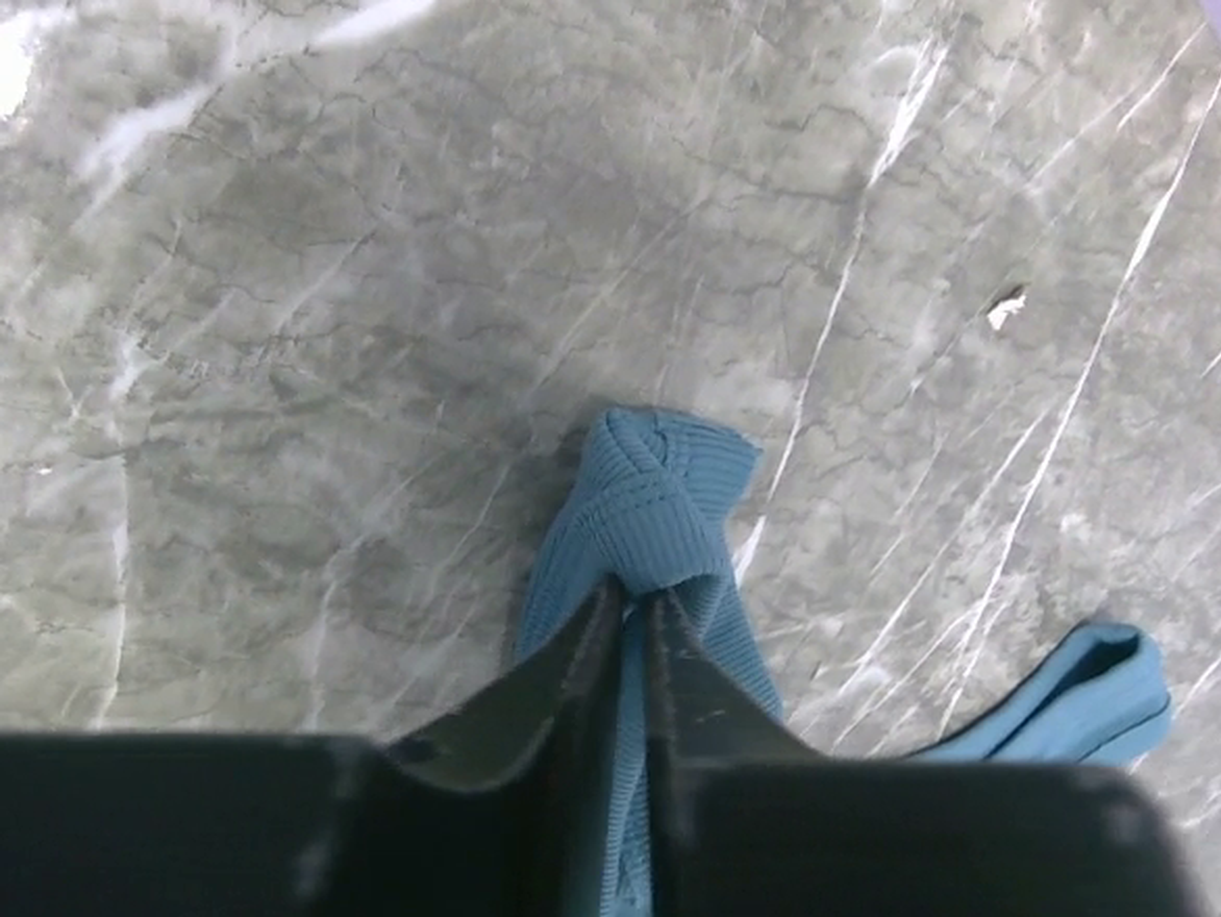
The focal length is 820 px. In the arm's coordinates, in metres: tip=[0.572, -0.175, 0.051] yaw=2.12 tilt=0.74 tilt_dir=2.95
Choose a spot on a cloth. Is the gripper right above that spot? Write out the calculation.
Cloth: at (659, 484)
Going straight down, the gripper lands at: (564, 547)
Gap right in the picture ≈ 0.009 m
Gap up in the picture ≈ 0.019 m
Picture right, in the arm's axes = (cos(yaw), sin(yaw)) = (cos(2.12), sin(2.12)) = (-0.522, 0.853)
Picture up, in the arm's axes = (-sin(yaw), cos(yaw)) = (-0.853, -0.522)
Move = gap right · picture right + gap up · picture up = 0.009 · (-0.522, 0.853) + 0.019 · (-0.853, -0.522) = (-0.021, -0.002) m
Goal = tip + move = (0.572, -0.175) + (-0.021, -0.002) = (0.551, -0.177) m
Distance to move = √((-0.021)² + (-0.002)²) = 0.021 m
Lined up (within 0.02 m)? 0.021 ≥ 0.02, so no
